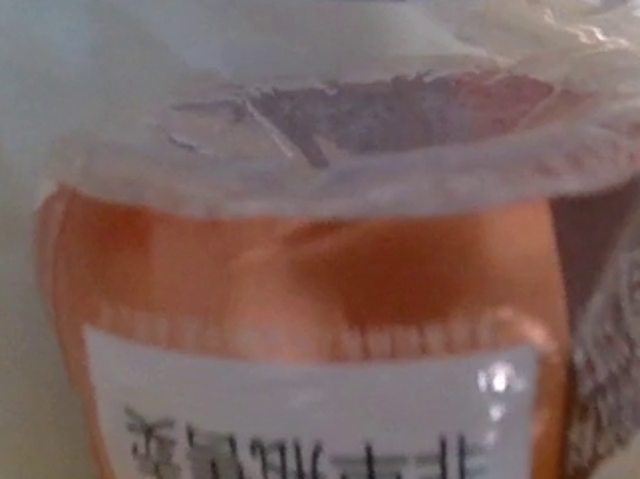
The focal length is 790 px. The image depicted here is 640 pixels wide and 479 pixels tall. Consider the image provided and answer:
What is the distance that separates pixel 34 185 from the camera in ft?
0.32

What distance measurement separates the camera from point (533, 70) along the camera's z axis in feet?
0.36

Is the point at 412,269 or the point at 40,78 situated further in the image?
the point at 40,78

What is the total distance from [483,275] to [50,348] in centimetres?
7.3

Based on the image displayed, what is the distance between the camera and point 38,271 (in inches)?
3.83

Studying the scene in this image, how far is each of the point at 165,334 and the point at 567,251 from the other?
0.90 inches

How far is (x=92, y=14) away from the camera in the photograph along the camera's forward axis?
9.5 centimetres

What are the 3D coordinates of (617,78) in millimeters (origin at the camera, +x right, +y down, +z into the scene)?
(44, -24, 114)

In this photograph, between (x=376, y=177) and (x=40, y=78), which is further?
(x=40, y=78)

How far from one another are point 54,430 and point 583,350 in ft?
0.25

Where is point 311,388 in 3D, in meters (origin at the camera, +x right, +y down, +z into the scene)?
(0.000, 0.008, 0.042)

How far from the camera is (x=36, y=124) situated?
9.5 centimetres

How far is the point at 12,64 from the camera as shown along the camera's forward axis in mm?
94

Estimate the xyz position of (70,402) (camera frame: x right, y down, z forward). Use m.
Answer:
(-0.031, 0.021, 0.101)

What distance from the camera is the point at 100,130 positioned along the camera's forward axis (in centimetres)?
9.7

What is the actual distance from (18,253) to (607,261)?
0.07 meters

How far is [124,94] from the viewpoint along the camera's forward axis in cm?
9.7

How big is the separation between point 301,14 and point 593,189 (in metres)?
0.07

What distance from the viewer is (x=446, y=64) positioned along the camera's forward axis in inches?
4.20

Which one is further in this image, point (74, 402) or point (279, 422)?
point (74, 402)
